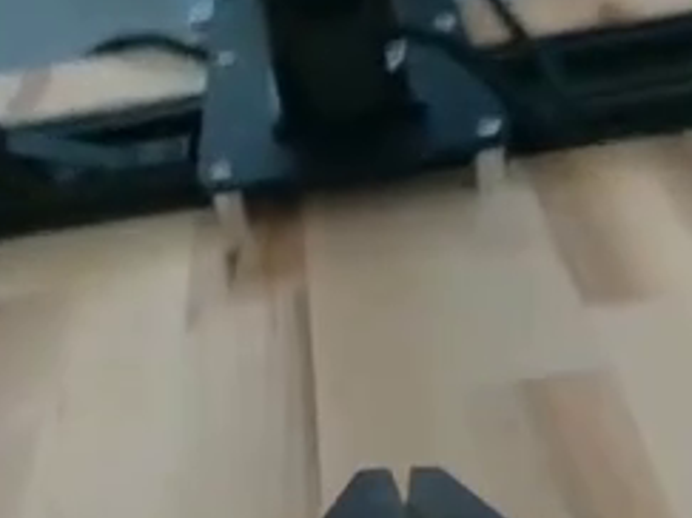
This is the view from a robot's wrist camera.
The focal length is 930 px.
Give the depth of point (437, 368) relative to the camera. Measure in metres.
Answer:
0.300 m.
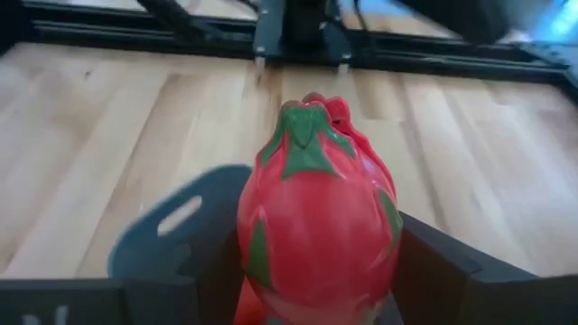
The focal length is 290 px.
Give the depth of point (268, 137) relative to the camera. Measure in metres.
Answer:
0.300 m.
